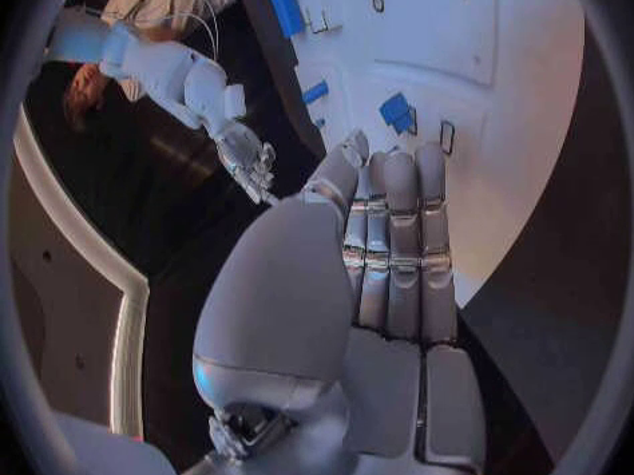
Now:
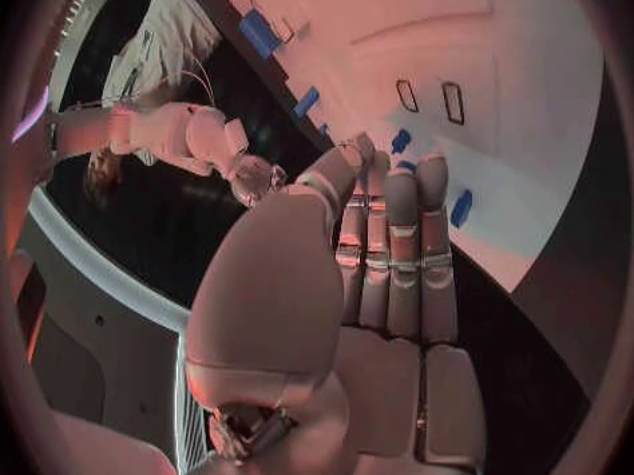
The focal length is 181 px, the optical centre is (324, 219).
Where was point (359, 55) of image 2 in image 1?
[378, 72]
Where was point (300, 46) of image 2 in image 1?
[324, 41]
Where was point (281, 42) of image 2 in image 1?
[307, 29]
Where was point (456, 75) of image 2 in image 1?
[454, 119]
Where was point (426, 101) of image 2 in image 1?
[425, 128]
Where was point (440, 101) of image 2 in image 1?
[437, 132]
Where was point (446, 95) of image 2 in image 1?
[442, 130]
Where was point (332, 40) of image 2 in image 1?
[358, 50]
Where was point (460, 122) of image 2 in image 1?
[448, 153]
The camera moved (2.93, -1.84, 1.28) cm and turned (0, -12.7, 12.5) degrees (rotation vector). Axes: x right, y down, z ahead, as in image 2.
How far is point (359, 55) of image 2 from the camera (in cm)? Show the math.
Same point in image 1: (378, 72)
Lens distortion: too large to triangulate
Depth by eye ≈ 12.1 cm
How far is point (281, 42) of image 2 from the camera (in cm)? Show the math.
Same point in image 1: (307, 29)
Lens distortion: too large to triangulate
Depth by eye ≈ 19.3 cm
